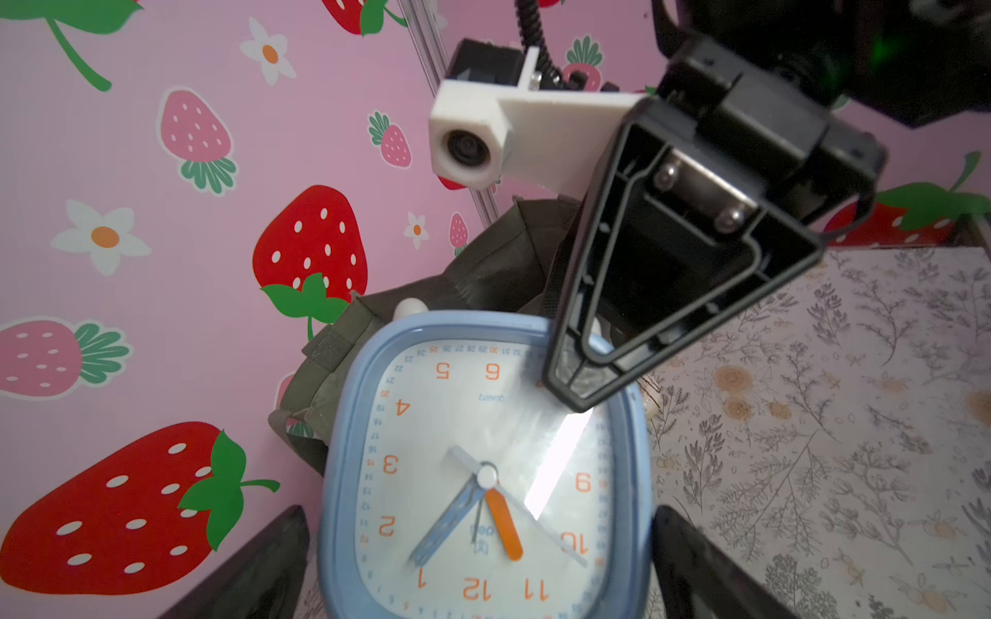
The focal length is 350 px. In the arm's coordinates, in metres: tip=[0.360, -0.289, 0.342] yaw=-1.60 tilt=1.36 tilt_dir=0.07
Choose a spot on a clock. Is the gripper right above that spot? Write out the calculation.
Clock: pixel (483, 455)
Spot straight below the gripper: (494, 528)
Gap right in the picture ≈ 0.001 m
Gap up in the picture ≈ 0.017 m
Picture right, in the arm's axes = (cos(yaw), sin(yaw)) = (cos(-1.60), sin(-1.60)) = (-0.029, -1.000)
Picture up, in the arm's axes = (-sin(yaw), cos(yaw)) = (1.000, -0.029)
Move = gap right × picture right + gap up × picture up = 0.001 × (-0.029, -1.000) + 0.017 × (1.000, -0.029) = (0.017, -0.001) m
Goal = tip + move = (0.360, -0.289) + (0.017, -0.001) = (0.377, -0.290) m
Length of the move = √(0.017² + (-0.001)²) = 0.017 m
Lined up (within 0.02 m)? 0.017 < 0.02, so yes
